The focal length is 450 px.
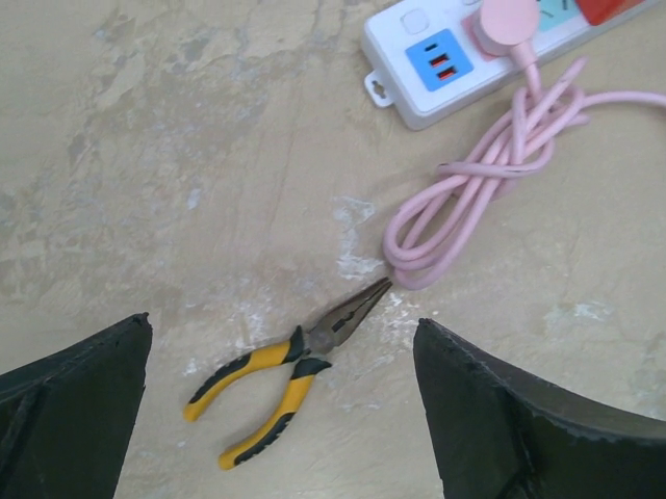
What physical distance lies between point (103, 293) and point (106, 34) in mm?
196

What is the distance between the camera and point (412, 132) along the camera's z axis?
0.322 meters

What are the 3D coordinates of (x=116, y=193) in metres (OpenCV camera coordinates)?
(-0.158, -0.040, 0.315)

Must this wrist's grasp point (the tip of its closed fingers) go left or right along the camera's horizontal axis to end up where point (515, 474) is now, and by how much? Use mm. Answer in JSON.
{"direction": "right", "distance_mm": 50}

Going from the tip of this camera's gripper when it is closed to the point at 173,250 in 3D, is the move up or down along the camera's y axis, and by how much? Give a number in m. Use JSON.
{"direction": "up", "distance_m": 0.025}

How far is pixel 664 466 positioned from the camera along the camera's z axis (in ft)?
0.165

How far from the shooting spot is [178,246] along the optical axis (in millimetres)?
311

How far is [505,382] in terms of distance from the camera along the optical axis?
9.3cm

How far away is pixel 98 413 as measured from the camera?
0.104 metres

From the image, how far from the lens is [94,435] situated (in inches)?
4.02

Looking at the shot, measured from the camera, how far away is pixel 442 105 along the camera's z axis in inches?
11.53

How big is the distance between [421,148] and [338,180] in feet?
0.207

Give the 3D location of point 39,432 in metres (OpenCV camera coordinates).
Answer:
(-0.055, 0.034, 0.080)

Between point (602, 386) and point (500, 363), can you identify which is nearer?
point (500, 363)

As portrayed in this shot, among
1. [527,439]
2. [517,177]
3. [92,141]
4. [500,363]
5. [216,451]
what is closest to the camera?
[527,439]

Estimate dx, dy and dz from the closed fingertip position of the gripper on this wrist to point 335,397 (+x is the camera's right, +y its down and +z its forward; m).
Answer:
(0.018, 0.074, 0.153)

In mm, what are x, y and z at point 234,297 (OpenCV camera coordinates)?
(-69, 34, 307)

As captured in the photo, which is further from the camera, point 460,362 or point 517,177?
point 517,177

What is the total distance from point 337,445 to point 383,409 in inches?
1.53

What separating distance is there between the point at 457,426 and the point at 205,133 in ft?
0.903

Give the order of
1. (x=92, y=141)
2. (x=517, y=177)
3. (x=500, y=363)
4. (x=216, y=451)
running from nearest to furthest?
(x=500, y=363) → (x=517, y=177) → (x=216, y=451) → (x=92, y=141)

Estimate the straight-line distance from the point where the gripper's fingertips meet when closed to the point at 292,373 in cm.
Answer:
15.5

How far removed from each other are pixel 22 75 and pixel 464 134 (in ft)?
1.093

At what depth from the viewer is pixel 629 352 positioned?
1.001ft

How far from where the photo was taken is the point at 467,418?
103mm

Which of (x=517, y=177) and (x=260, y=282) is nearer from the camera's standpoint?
(x=517, y=177)

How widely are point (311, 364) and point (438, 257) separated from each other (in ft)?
0.346
